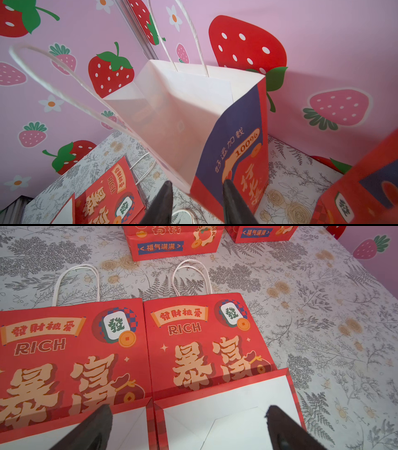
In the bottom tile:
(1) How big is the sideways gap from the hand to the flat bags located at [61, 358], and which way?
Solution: Left by 18.7 centimetres
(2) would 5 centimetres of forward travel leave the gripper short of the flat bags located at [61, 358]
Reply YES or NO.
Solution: YES
